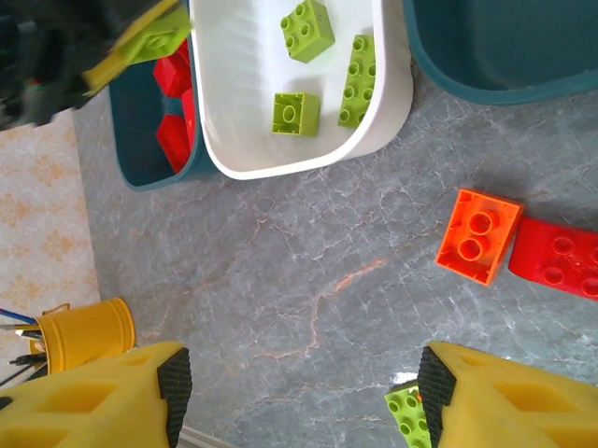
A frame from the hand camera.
So how far away from us is the red brick at 558,258 in this picture?
A: 7.2 inches
B: 1.9 inches
C: 3.7 inches
Answer:
A
Is the point at 580,110 or is the point at 147,227 the farther one from the camera?
A: the point at 147,227
B: the point at 580,110
Answer:
A
dist the orange brick at 478,236 to the red brick at 558,258?
A: 0.7 inches
B: 1.5 inches
C: 3.1 inches
Answer:
B
